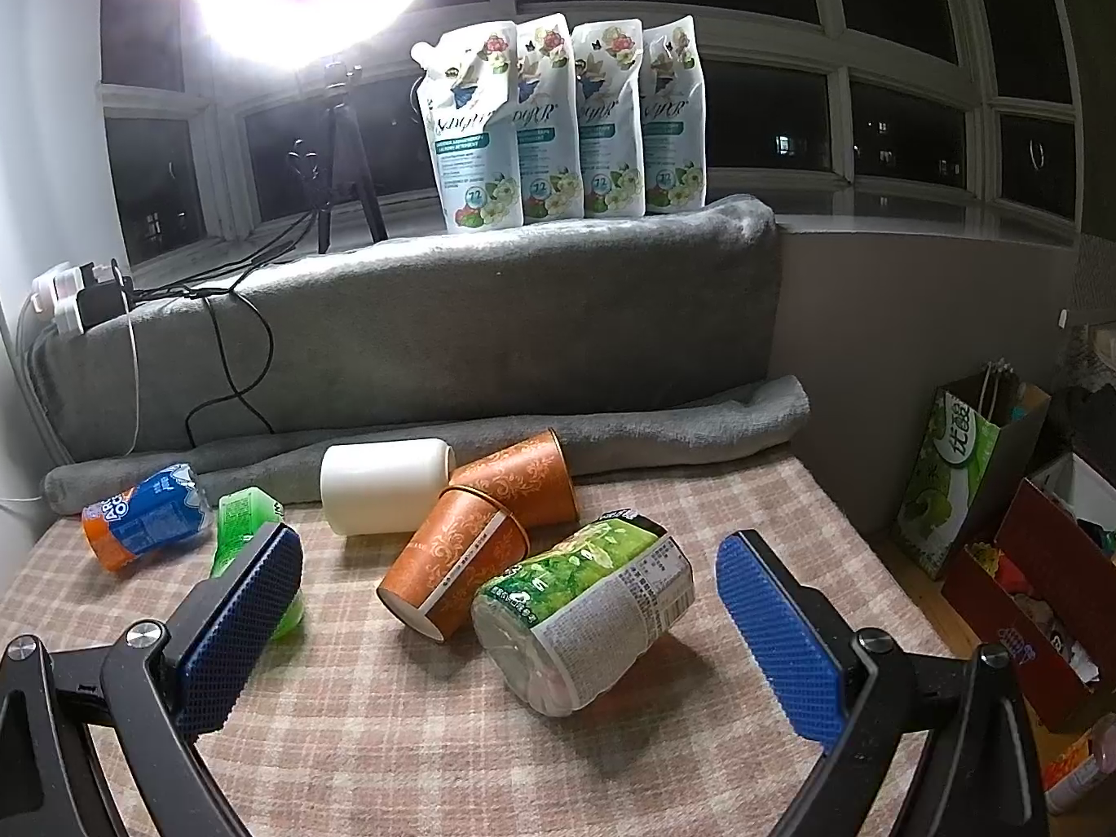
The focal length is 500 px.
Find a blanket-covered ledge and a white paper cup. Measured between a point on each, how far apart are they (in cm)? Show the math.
Blanket-covered ledge: at (421, 329), depth ~ 41.3 cm
White paper cup: at (384, 484), depth ~ 35.2 cm
Gap across the image ~ 11.9 cm
Depth gap = 41.3 - 35.2 = 6.1 cm
Total distance = sqrt(gap across the image**2 + depth gap**2) = sqrt(11.9**2 + 6.1**2) = 13.4 cm
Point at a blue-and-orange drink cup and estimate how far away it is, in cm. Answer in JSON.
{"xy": [143, 516], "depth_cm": 34.3}
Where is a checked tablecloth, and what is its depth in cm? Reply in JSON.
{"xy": [355, 753], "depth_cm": 21.2}
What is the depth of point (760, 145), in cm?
105.5
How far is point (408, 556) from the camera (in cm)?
28.6
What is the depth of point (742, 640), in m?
0.25
